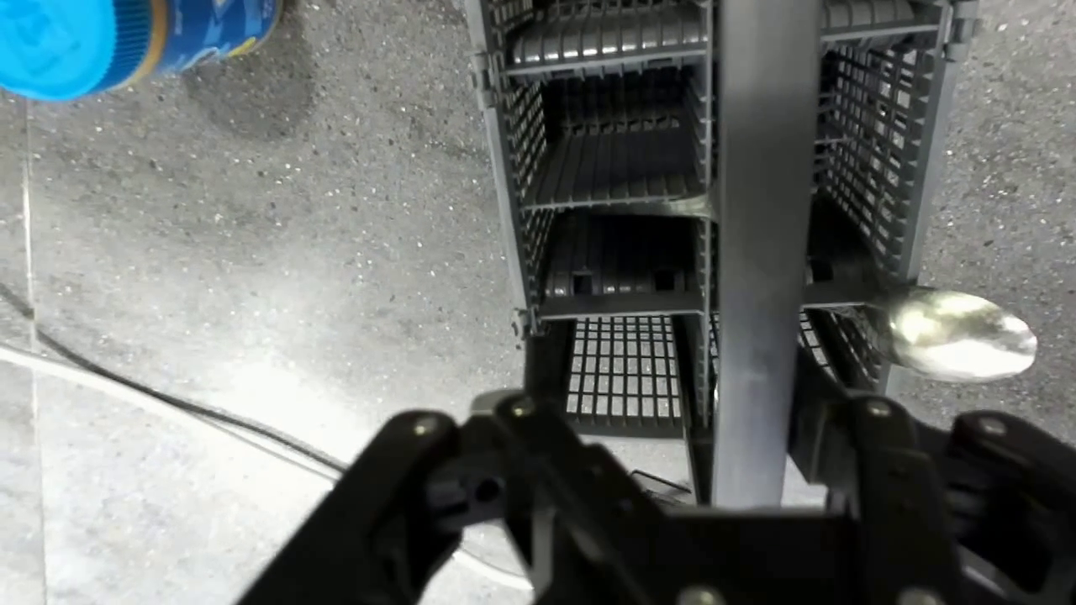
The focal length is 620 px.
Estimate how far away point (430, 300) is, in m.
0.403
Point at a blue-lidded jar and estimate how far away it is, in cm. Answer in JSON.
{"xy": [59, 41], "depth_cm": 21.7}
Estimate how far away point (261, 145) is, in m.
0.366
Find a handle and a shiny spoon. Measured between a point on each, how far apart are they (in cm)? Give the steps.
Handle: pixel (762, 251), depth ≈ 12.4 cm
Shiny spoon: pixel (963, 334), depth ≈ 21.0 cm
Gap in the image plane ≈ 10.2 cm
Depth gap = 21.0 - 12.4 = 8.6 cm
Straight-line distance = sqrt(gap in the image plane^2 + depth gap^2) = sqrt(10.2^2 + 8.6^2) = 13.3 cm
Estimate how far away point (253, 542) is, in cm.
55.3
